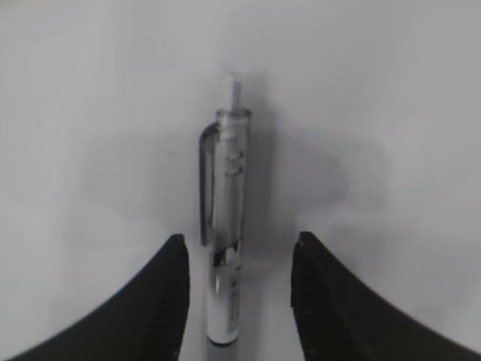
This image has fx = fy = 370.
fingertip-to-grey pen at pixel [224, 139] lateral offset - Left 0.4 cm
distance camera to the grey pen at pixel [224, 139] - 11.2 cm
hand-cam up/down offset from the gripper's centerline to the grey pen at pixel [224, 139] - Up 3.4 cm
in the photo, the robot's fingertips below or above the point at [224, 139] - Below
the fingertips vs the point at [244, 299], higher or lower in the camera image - Higher
